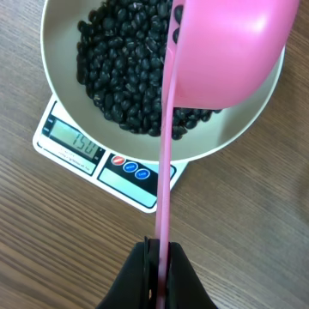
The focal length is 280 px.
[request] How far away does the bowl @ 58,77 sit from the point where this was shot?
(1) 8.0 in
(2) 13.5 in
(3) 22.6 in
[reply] (1) 8.0 in
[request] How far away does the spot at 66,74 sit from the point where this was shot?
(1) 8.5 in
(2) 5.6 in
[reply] (1) 8.5 in
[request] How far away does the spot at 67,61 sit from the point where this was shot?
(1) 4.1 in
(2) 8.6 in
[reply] (2) 8.6 in
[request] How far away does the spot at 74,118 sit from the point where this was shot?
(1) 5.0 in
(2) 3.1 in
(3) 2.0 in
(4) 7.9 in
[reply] (4) 7.9 in
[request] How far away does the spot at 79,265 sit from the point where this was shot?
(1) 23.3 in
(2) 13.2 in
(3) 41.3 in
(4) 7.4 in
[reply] (2) 13.2 in
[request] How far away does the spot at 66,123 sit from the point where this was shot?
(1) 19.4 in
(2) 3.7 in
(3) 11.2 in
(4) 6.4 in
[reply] (3) 11.2 in
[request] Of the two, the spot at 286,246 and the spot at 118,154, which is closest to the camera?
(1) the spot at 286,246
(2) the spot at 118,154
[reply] (2) the spot at 118,154
